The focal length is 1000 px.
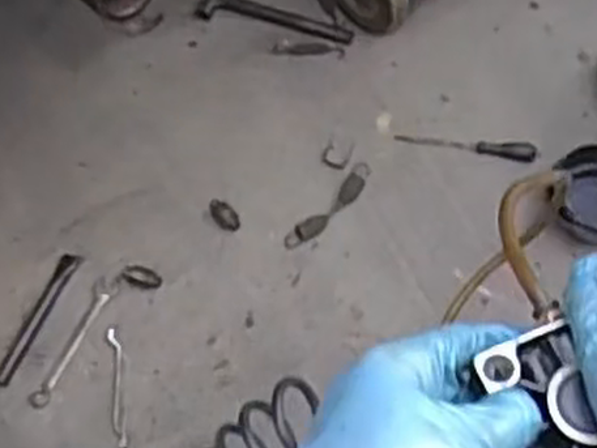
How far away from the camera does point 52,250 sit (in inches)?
61.75

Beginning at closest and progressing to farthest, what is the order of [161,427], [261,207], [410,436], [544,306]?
[410,436] < [544,306] < [161,427] < [261,207]

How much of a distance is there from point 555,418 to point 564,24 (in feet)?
4.832

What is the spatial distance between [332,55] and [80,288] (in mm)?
581

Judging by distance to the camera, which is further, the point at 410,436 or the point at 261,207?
the point at 261,207

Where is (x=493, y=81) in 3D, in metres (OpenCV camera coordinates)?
(0.333, -0.243, 1.698)

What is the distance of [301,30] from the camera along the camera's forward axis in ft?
5.767

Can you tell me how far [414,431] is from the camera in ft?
1.202

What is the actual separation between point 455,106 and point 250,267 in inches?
17.71

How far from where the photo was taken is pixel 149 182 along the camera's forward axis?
162.1cm

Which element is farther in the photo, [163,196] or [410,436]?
[163,196]

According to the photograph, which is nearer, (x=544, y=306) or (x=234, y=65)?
(x=544, y=306)

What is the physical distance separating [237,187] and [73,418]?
0.439 m

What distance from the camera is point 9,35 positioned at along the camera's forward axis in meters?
1.748

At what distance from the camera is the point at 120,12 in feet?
3.652

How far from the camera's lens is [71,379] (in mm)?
1465

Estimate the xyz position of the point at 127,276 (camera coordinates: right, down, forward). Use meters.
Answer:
(-0.261, 0.080, 1.529)

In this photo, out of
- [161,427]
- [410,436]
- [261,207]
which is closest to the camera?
[410,436]

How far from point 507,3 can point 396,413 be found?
5.100 feet

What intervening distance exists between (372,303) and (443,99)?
405 mm

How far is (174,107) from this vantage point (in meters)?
1.698

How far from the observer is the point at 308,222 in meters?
1.559

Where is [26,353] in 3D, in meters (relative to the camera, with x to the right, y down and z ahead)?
(-0.403, 0.192, 1.492)
